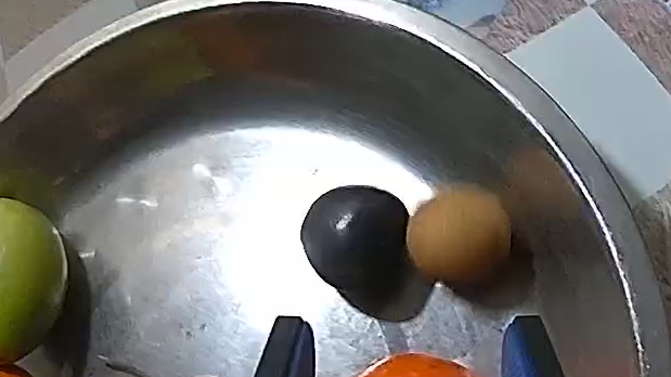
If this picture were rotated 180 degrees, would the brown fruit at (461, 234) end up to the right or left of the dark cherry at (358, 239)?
left
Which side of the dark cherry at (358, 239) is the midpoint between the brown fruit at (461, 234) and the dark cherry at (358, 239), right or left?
right
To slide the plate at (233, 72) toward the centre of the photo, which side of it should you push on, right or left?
left
